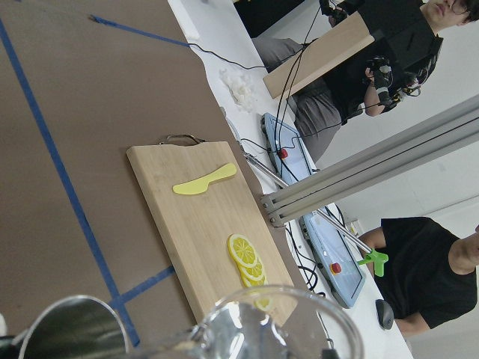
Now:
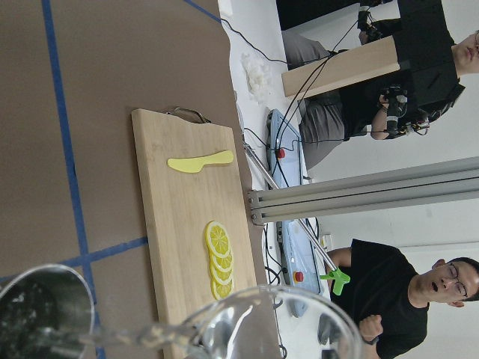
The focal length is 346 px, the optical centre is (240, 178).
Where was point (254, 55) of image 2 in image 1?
[231, 69]
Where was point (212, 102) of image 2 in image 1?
[201, 122]
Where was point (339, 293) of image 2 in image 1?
[382, 274]
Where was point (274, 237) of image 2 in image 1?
[300, 236]
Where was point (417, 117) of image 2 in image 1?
[405, 81]
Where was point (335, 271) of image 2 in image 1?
[371, 253]
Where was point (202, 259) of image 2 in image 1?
[232, 274]
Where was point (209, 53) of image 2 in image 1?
[186, 77]
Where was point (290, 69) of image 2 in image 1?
[269, 71]
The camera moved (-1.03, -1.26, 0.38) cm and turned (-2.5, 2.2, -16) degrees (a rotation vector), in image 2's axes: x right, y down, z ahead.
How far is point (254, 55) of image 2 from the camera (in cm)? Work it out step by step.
In image 1: (231, 69)
Lens distortion: small
Without the rotation = (231, 69) rotated by (2.5, -2.2, 16) degrees = (251, 52)
Shift in x = 251 - 254 = -3 px, too small to triangulate
Estimated depth ~ 110.8 cm
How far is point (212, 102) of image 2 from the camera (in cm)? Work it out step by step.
In image 1: (201, 122)
Lens distortion: small
Without the rotation = (201, 122) rotated by (2.5, -2.2, 16) degrees = (207, 96)
Shift in y = 96 - 102 = -6 px, too small to triangulate
Estimated depth ~ 64.6 cm
